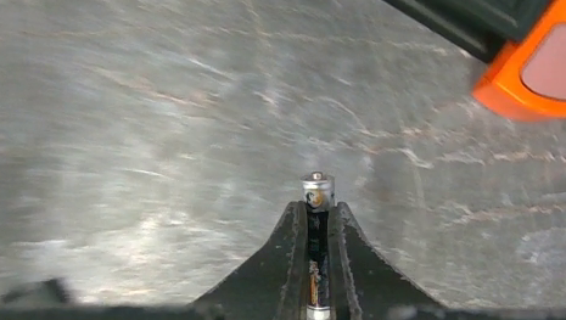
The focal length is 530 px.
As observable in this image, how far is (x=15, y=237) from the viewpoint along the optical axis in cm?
21.6

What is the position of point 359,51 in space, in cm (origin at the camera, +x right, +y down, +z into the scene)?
(3.0, -4.2, 20.2)

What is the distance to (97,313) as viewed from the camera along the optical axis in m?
0.036

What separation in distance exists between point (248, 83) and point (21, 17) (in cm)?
9.5

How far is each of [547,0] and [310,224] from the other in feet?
0.335

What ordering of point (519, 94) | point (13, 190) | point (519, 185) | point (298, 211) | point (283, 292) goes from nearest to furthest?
point (283, 292)
point (298, 211)
point (519, 94)
point (519, 185)
point (13, 190)

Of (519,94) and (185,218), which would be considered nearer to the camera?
(519,94)

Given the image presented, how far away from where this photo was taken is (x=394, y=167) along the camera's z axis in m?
0.200

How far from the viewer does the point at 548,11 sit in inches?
6.29

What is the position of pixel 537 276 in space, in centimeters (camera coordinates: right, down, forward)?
(9.8, 4.5, 19.4)

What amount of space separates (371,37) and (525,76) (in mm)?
61

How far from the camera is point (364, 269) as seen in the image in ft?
0.310

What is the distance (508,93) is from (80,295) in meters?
0.176

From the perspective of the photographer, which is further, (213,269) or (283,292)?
(213,269)

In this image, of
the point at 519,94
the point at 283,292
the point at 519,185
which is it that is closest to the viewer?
the point at 283,292

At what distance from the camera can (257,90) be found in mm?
206

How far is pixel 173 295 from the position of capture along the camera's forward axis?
0.687 ft

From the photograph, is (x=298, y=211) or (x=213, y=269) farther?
(x=213, y=269)

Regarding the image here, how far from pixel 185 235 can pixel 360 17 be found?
10.9 cm

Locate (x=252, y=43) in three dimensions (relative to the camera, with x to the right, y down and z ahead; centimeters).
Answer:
(-1.1, -4.6, 20.7)

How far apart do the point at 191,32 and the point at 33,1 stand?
6.5 centimetres

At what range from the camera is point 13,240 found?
0.710 feet

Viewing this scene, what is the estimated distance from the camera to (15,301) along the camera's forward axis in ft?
0.709
